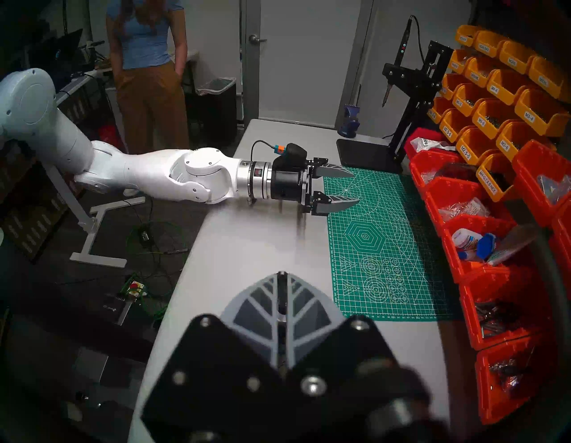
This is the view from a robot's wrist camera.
1. Depth estimate for the surface at column 449, row 113, please. Answer in cm. Leave out the unit.
49.1
2. Depth estimate for the surface at column 160, row 49, please. Answer in cm. Leave out the unit.
101.1
3. Depth estimate for the surface at column 215, row 36, please. Answer in cm. Leave out the unit.
176.7
4. Depth estimate for the surface at column 369, row 281, please. Answer in cm. Leave out the unit.
40.6
5. Depth estimate for the surface at column 115, row 230, please. Answer in cm. Leave out the unit.
146.7
6. Depth estimate for the surface at column 477, row 90, please. Answer in cm. Leave out the unit.
42.1
7. From where this photo was taken, how far away is the surface at column 492, row 255, in cm? Leave out the unit.
28.9
